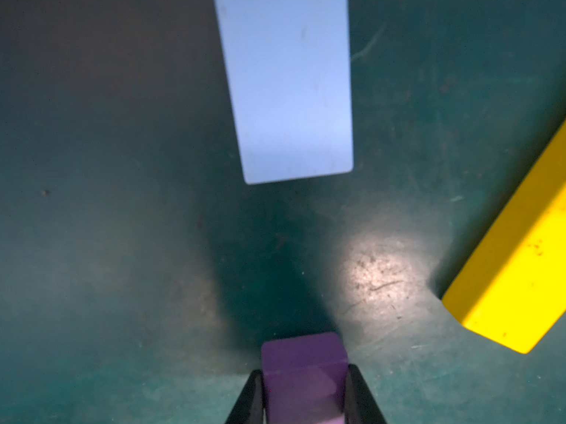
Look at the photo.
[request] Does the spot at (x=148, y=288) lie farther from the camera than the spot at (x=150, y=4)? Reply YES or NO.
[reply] YES.
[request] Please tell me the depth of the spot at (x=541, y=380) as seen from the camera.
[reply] ~97 mm.
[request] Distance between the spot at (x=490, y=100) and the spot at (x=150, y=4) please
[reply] ~97 mm.
